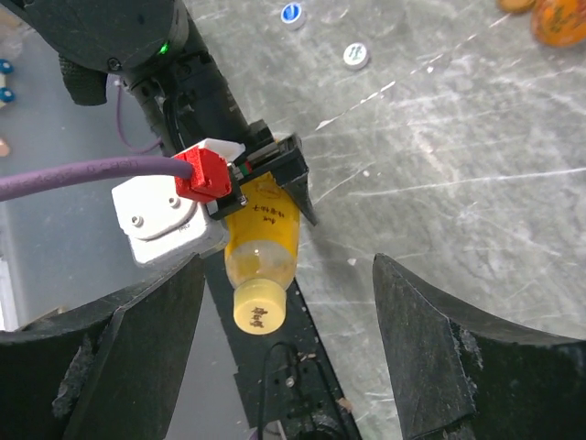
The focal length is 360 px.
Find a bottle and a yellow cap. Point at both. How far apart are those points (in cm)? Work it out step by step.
Bottle: at (261, 249), depth ≈ 22.9 cm
Yellow cap: at (259, 298), depth ≈ 20.1 cm
Offset in the image plane ≈ 2.5 cm
Depth offset = 22.9 − 20.1 = 2.8 cm
Total distance = √(offset in the image plane² + depth offset²) = √(2.5² + 2.8²) = 3.8 cm
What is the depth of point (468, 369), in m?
0.064
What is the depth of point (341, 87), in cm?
45.9
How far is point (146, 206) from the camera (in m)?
0.163
